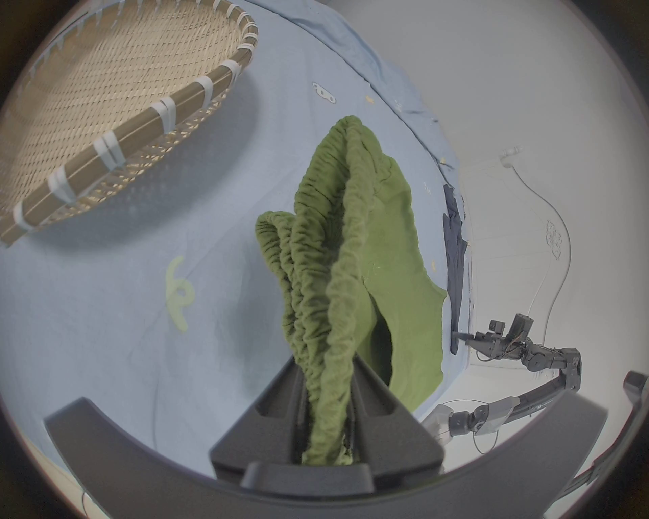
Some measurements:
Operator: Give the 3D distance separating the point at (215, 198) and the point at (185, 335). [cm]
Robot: They're about 10.9 cm apart.
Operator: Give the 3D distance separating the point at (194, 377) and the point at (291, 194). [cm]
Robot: They're about 18.4 cm apart.
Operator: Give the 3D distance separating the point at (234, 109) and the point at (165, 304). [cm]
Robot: They're about 19.4 cm apart.
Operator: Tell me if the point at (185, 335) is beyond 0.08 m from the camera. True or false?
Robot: True
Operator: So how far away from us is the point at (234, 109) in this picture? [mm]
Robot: About 134 mm from the camera.
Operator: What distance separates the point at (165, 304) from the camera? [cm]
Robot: Somewhere near 9.5 cm.
